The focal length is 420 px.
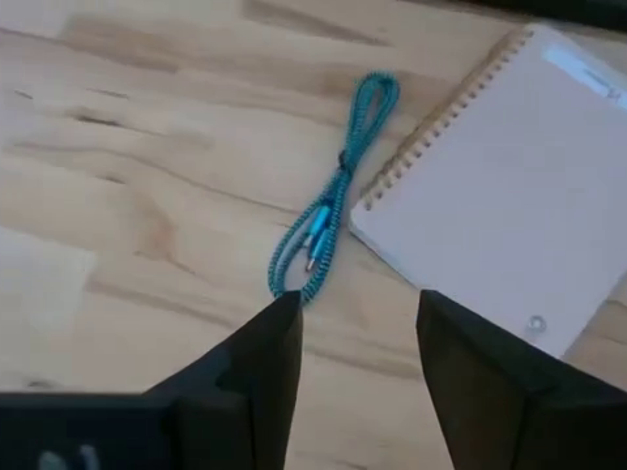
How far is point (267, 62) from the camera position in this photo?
28.4cm

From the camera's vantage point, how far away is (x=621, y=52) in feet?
0.843

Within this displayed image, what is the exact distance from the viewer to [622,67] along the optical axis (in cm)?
25.2

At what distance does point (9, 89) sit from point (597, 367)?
404 millimetres

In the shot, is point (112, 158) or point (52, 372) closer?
point (52, 372)

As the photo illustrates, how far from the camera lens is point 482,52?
27.2 centimetres

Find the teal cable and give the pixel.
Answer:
[328, 223]

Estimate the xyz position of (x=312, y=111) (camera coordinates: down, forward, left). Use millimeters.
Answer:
(-79, 269, 0)

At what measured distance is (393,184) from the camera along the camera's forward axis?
0.235 metres

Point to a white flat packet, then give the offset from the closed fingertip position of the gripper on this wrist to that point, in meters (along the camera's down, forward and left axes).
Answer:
(524,196), offset (-0.040, 0.116, -0.103)

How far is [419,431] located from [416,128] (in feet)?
0.563

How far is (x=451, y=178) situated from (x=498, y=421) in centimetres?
18.4

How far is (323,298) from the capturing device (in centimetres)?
22.9

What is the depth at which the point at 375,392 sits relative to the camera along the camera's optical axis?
0.695 feet

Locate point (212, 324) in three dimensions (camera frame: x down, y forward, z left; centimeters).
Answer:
(4.9, 23.0, 5.5)

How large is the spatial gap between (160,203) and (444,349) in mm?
216

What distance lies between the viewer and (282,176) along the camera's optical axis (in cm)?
25.5

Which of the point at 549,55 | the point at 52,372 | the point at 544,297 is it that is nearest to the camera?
the point at 544,297

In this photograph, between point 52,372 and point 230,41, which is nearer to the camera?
point 52,372
